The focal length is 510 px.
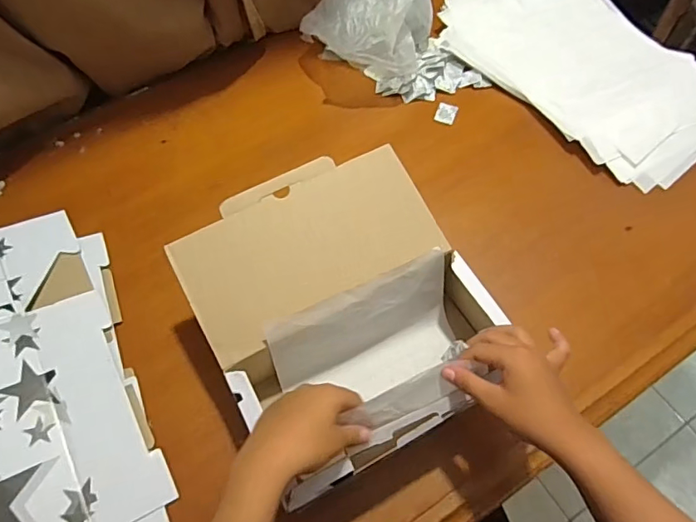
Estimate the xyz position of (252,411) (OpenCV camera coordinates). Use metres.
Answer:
(-0.092, 0.144, 0.486)

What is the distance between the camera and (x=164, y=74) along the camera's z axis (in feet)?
2.632

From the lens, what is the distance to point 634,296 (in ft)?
2.125

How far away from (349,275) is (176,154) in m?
0.366

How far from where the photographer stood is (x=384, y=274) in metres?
0.545

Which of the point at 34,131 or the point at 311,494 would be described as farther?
the point at 34,131

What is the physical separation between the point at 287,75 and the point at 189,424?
0.550 metres

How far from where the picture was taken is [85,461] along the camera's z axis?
541 mm

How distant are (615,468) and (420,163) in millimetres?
465

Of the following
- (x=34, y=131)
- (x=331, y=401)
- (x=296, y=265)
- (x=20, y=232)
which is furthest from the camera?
(x=34, y=131)

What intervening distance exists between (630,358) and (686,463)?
869mm

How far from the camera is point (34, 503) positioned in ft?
1.665

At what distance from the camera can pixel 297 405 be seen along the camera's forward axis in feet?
1.367

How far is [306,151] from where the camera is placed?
2.482 ft

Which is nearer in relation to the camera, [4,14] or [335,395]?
[335,395]

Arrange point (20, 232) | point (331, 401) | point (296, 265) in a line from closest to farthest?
point (331, 401) → point (296, 265) → point (20, 232)

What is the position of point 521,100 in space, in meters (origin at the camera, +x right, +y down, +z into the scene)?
(0.263, -0.243, 0.769)

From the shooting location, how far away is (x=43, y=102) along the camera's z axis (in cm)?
71.1

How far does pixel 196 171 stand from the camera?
737mm

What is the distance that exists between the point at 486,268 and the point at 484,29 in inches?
16.46

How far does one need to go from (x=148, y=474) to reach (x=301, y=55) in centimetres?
65.2

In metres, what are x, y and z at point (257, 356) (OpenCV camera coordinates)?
(-0.093, 0.098, 0.520)

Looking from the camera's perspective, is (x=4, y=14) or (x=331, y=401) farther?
(x=4, y=14)
